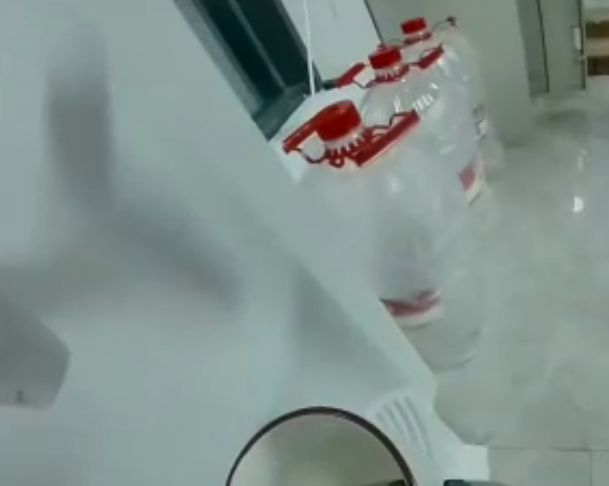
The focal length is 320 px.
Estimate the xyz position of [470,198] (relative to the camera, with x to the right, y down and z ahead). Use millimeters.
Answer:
(398, -127, 748)

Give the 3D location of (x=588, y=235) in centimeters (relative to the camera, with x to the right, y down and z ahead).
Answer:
(71.2, -6.2, 63.7)

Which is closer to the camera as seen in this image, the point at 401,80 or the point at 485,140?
the point at 401,80

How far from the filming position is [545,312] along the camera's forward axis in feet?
1.864

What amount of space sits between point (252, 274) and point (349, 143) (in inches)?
14.63

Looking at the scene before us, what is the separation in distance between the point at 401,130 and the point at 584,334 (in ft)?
1.810

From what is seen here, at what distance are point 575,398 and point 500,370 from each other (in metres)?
0.168

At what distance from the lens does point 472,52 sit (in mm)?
882

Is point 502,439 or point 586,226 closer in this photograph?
point 502,439

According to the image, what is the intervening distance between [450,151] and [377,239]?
1.168ft

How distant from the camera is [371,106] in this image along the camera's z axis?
27.98 inches

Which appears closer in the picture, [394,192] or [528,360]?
[394,192]

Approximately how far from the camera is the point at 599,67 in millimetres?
1181

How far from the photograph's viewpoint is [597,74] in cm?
120.4

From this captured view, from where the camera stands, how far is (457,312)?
561mm

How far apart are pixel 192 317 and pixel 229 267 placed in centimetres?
2.4

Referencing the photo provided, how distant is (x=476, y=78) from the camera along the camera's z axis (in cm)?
88.7

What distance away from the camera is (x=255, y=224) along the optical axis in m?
0.145

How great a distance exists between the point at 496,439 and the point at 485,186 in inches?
25.86

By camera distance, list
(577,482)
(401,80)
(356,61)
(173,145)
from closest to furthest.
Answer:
(173,145), (577,482), (401,80), (356,61)

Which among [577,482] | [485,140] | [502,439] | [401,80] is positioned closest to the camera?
[577,482]

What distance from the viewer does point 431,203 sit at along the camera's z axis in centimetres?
45.0

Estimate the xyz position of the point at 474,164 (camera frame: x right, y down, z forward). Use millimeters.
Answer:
(396, -211, 731)
